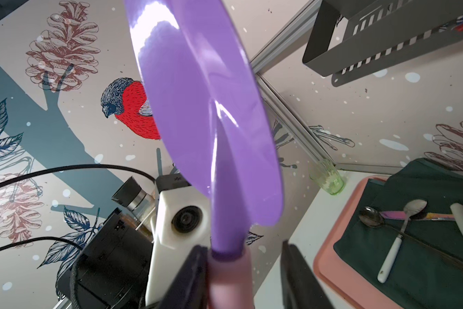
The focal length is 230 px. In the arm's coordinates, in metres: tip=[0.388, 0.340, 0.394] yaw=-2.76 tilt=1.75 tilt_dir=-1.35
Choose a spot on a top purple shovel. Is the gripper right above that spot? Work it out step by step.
Top purple shovel: pixel (197, 85)
Spot straight below the gripper: below the picture
Error right in the picture ≈ 0.033 m
Error up in the picture ≈ -0.011 m, ignoring height (the point only appears above the landing spot because of the viewpoint)
Picture right, in the arm's axes = (cos(yaw), sin(yaw)) = (cos(-2.76), sin(-2.76)) = (-0.928, -0.372)
Picture up, in the arm's axes = (-sin(yaw), cos(yaw)) = (0.372, -0.928)
Move = error right × picture right + error up × picture up = 0.033 × (-0.928, -0.372) + (-0.011) × (0.372, -0.928) = (-0.035, -0.002) m
Target = tip + move = (0.388, 0.340) + (-0.035, -0.002) = (0.353, 0.338) m
Length of the move = √((-0.035)² + (-0.002)²) = 0.035 m
Lined up (within 0.02 m)? 0.035 ≥ 0.02, so no
